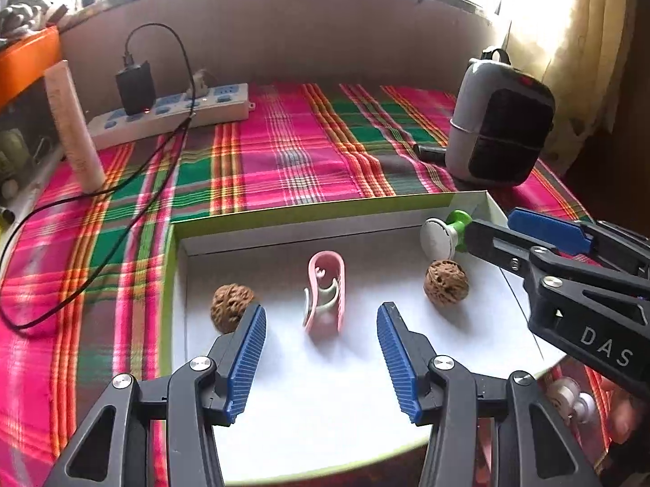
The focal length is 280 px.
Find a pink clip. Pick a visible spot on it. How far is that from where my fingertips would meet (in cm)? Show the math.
Where the fingertips would meet: at (320, 311), depth: about 13.1 cm
Pink clip: at (324, 299), depth: about 15.5 cm
Forward = object depth - fingertip depth = 15.5 - 13.1 = 2.4 cm
Right of the fingertips: about 0.2 cm
Down from the fingertips: about 0.0 cm
Straight-line distance = sqrt(forward^2 + right^2 + down^2) = sqrt(2.4^2 + 0.2^2 + 0.0^2) = 2.4 cm
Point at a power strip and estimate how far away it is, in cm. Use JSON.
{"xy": [226, 102], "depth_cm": 29.4}
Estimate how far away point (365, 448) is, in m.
0.114
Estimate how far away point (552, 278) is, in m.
0.067
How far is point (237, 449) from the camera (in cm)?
10.8
